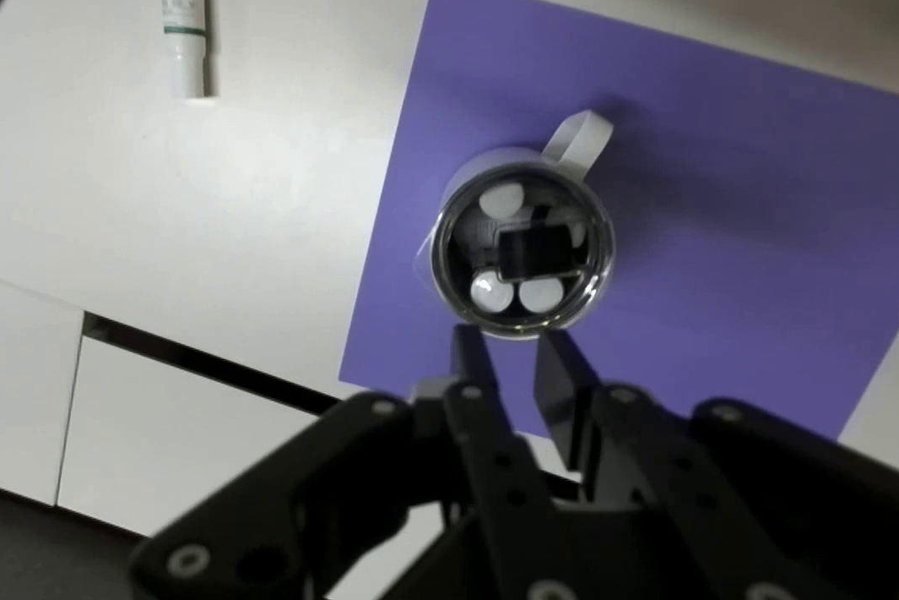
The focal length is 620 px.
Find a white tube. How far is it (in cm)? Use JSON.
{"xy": [188, 63], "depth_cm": 35.7}
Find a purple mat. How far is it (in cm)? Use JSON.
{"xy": [752, 261], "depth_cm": 37.3}
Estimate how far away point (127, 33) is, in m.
0.372
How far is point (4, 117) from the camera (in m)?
0.397
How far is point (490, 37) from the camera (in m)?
0.348
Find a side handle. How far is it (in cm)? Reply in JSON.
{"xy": [579, 143], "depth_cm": 28.4}
